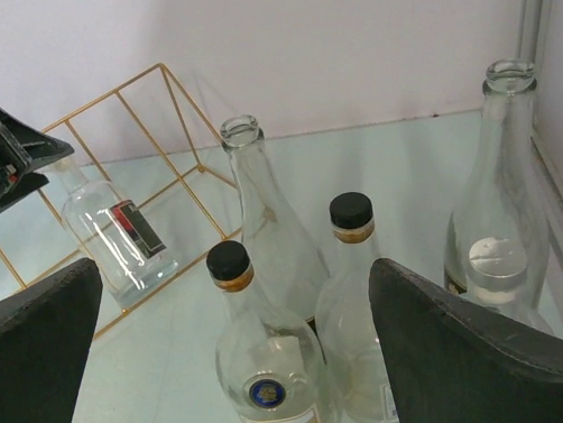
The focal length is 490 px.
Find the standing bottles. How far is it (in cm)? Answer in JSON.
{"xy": [276, 391], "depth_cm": 36.5}
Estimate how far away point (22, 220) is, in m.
0.909
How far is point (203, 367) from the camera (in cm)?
56.4
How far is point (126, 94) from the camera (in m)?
0.894
